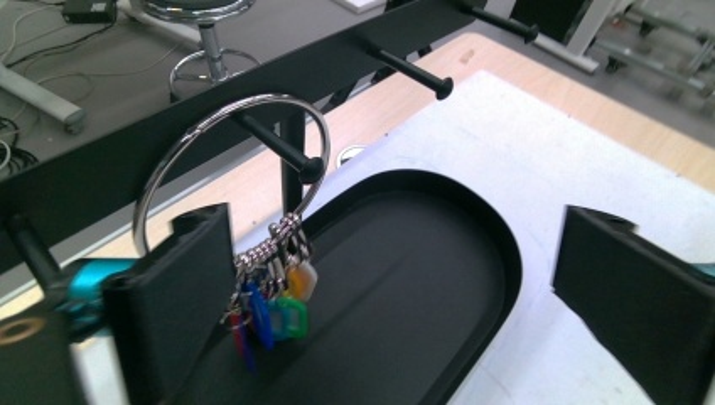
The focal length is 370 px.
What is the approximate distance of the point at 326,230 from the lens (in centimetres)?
30.6

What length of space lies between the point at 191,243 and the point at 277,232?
0.406 feet

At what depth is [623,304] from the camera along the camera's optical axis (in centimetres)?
7.6

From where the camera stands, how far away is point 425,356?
25.6 centimetres

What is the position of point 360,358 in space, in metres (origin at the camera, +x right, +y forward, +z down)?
(0.002, 0.252, 0.107)

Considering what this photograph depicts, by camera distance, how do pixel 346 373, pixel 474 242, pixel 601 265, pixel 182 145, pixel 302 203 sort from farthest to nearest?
pixel 474 242 > pixel 346 373 > pixel 302 203 > pixel 182 145 > pixel 601 265

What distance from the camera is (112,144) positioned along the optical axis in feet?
0.325

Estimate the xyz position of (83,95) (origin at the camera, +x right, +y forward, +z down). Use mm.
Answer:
(-995, 1317, -389)

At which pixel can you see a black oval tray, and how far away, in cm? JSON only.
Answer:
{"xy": [493, 253], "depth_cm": 31.1}

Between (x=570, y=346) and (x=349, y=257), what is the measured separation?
0.178 m

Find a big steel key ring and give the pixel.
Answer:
[221, 144]

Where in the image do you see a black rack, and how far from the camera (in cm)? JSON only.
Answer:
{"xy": [123, 167], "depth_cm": 10.4}

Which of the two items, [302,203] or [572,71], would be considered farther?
[572,71]

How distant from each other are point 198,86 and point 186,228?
4.676 ft

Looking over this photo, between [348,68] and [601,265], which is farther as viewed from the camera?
[348,68]

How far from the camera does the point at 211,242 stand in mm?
81

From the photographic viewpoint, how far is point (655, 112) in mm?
1582

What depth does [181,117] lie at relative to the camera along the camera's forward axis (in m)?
0.110

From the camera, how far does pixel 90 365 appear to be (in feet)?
0.771

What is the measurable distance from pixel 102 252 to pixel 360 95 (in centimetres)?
31.8
